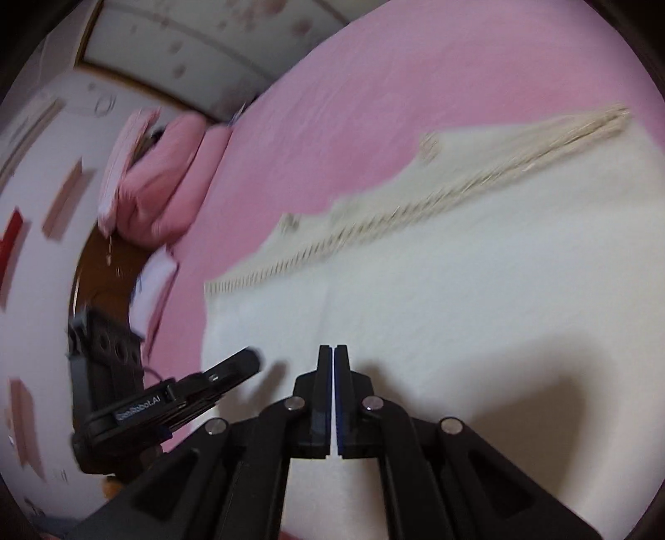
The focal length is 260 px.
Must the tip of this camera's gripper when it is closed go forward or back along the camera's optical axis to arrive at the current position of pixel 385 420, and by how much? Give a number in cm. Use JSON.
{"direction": "back", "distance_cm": 5.9}

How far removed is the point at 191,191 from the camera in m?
0.900

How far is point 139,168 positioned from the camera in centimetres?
75.4

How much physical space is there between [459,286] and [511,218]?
5.4cm

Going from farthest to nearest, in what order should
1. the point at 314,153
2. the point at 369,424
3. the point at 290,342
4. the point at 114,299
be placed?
the point at 114,299, the point at 314,153, the point at 290,342, the point at 369,424

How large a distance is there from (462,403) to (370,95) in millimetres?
428

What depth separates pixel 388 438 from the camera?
63mm

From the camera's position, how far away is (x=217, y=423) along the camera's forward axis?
0.067m

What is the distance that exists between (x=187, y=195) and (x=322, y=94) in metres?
0.727

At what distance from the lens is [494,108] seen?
171 mm

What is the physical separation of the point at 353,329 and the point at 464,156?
0.154 m

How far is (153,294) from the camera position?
75.8cm

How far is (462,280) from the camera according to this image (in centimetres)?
13.6

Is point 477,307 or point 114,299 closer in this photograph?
point 477,307

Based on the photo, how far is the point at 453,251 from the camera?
14.5 centimetres

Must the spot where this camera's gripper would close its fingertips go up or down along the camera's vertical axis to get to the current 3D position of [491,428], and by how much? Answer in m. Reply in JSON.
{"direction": "down", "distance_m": 0.037}

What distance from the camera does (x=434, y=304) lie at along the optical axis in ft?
0.475

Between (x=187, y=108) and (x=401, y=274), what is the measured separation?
8.066ft

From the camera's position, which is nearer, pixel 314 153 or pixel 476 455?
pixel 476 455

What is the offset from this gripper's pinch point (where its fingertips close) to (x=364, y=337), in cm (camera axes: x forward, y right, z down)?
(4.3, 2.0, -0.2)

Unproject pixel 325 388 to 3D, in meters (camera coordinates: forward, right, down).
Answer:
(0.093, -0.003, 0.039)

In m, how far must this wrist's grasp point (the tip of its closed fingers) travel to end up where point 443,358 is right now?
0.060

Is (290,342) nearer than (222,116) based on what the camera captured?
Yes

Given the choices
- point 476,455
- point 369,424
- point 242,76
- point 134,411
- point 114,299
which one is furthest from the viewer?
point 242,76

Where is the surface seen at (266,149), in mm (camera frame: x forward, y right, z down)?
(578, -175, -354)

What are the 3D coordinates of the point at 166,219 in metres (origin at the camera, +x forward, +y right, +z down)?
(0.894, -0.709, -0.284)

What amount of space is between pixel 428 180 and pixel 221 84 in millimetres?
2197
